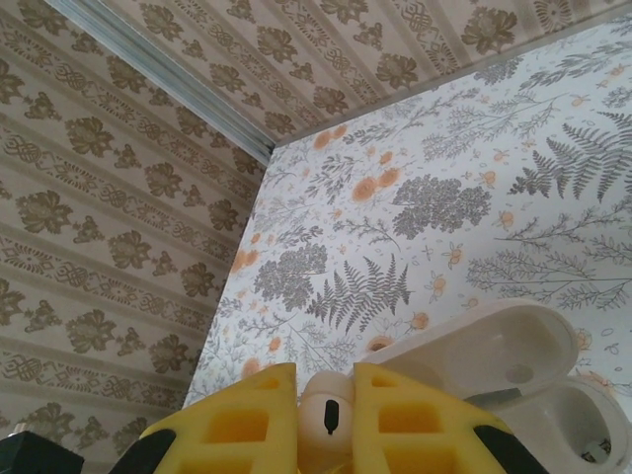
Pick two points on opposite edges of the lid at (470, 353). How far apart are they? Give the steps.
Physical span ≈ 2.2 cm
Endpoints: (459, 315), (485, 403)
Span in pixels = sqrt((485 - 459)^2 + (403 - 315)^2) = 92 px
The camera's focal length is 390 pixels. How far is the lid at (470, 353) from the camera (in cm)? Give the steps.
Distance = focal length * physical span / span in pixels = 390 * 2.2 / 92 = 9.3 cm
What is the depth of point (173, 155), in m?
0.724
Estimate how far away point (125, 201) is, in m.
0.656
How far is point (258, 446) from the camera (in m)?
0.059
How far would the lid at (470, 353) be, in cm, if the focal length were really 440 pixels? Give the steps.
Distance = focal length * physical span / span in pixels = 440 * 2.2 / 92 = 10.5 cm
